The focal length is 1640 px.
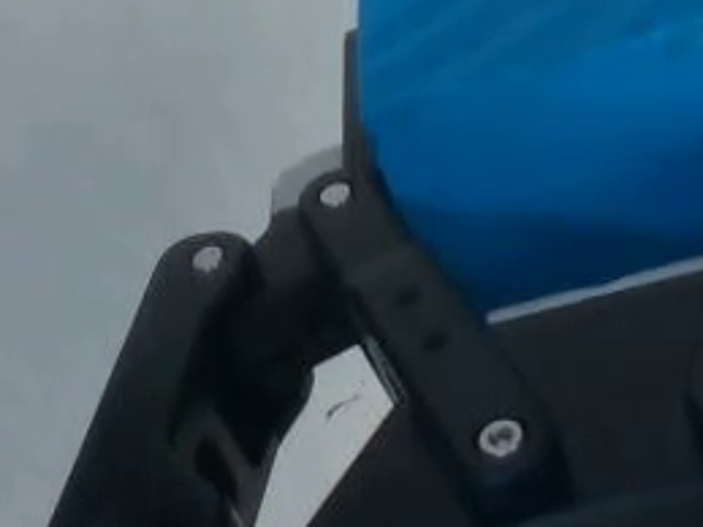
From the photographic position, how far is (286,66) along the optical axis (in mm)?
448

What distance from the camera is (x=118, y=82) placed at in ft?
1.484

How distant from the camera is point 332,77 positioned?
0.449 metres

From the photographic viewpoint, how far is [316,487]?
1.764 ft

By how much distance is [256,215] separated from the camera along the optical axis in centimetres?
47.6

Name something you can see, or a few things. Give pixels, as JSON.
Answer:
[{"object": "blue cube", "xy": [557, 63]}]

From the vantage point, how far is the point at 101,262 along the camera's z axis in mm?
489

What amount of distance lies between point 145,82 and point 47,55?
0.027m

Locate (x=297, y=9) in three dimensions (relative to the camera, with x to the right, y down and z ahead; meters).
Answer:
(-0.014, -0.067, 0.437)

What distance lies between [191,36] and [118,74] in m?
0.024

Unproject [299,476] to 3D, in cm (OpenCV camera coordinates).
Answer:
(-1.7, 6.9, 53.6)

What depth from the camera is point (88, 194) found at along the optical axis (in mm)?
475

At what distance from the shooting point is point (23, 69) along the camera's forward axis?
45.1 centimetres
